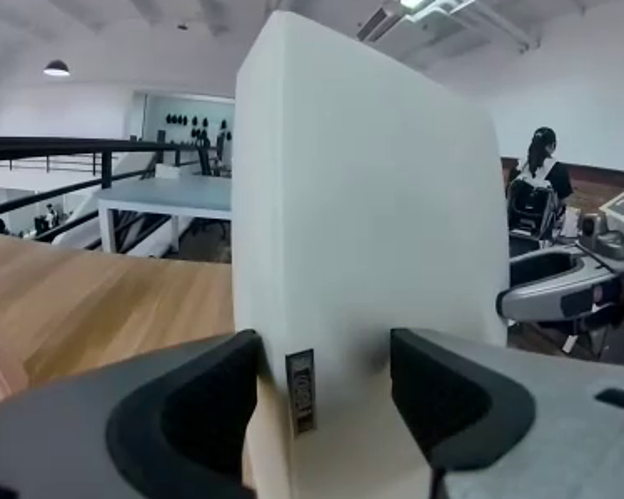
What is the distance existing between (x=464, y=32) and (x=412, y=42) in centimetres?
94.3

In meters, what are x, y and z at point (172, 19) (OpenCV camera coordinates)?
(-3.026, -4.700, 3.554)

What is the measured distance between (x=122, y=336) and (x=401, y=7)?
3.37 meters

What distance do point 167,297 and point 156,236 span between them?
217.3 cm

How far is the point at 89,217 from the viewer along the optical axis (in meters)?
1.10

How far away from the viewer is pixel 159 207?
1088 mm

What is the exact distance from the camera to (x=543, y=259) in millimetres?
194

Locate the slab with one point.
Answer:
[357,191]

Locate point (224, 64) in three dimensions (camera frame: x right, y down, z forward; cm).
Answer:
(-200.9, -405.8, 451.1)

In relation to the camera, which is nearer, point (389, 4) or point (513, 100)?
point (389, 4)

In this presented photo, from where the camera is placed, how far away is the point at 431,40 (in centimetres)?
300.8

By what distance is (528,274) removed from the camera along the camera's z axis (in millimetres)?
203

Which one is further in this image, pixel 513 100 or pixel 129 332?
pixel 513 100

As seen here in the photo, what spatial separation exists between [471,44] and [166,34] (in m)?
6.04

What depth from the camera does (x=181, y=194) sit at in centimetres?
131.2

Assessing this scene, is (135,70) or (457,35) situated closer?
(457,35)

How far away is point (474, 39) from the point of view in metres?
2.45

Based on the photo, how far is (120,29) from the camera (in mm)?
3457
